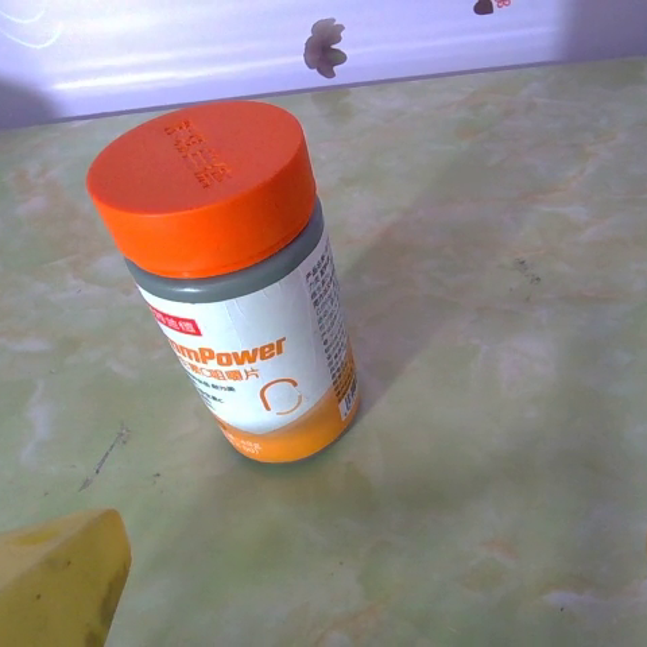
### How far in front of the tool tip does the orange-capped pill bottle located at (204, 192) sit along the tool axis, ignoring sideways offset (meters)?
approx. 0.043 m

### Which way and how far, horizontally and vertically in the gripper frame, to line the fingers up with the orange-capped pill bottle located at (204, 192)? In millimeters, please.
left: 38 mm; up: 51 mm

